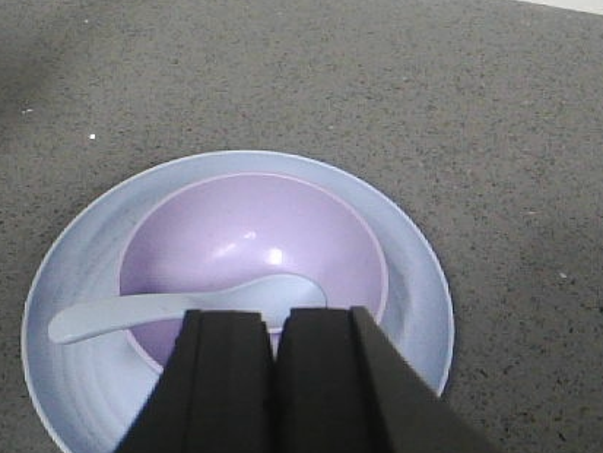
Where along the depth axis is the point at (191, 447), counting from the camera?
=> Approximately 8.3 cm.
Where along the depth axis is the point at (460, 0), counting from the camera?
=> Approximately 62.3 cm.
Where along the depth axis is the point at (183, 2), counting from the camera?
=> Approximately 61.4 cm.
Where along the depth axis is the point at (289, 205), counting from the camera?
=> Approximately 40.2 cm.
Where along the depth axis is the point at (294, 368), counting from the camera?
=> Approximately 10.1 cm.
Where along the depth axis is the point at (580, 24), counting from the camera?
=> Approximately 60.3 cm.
For the log: distance between the point at (289, 205) and the point at (580, 24)?
=> Approximately 34.9 cm.
